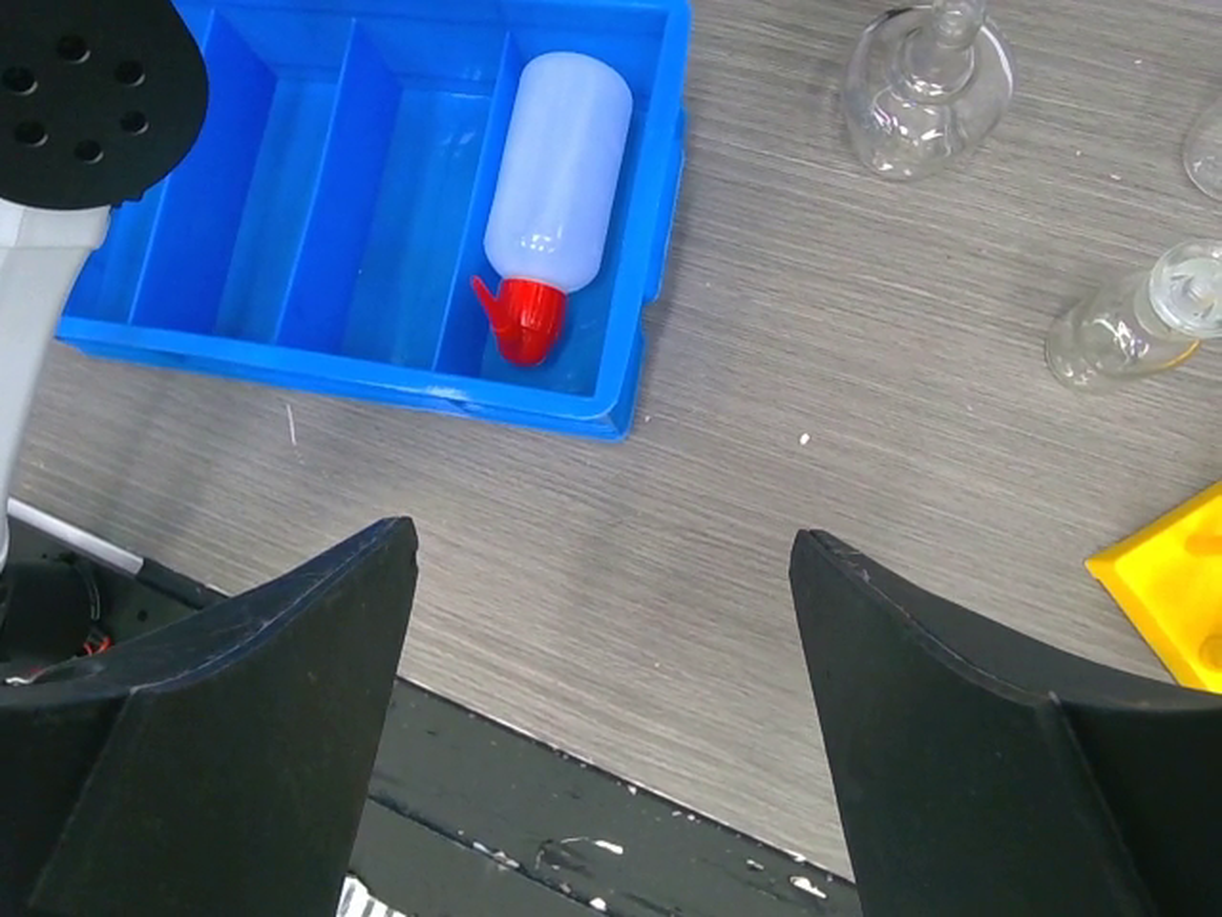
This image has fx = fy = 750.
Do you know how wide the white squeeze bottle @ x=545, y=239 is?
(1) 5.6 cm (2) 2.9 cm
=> 1
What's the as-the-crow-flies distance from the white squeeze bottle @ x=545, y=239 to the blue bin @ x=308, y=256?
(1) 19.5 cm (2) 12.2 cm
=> 2
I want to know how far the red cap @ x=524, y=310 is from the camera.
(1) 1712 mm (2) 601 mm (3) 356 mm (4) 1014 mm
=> 3
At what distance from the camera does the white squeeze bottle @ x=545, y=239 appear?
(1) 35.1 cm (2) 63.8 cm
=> 1
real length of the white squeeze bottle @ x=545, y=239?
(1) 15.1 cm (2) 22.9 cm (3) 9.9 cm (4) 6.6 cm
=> 1
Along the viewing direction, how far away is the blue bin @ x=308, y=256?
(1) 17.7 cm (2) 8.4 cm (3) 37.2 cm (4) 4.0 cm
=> 3
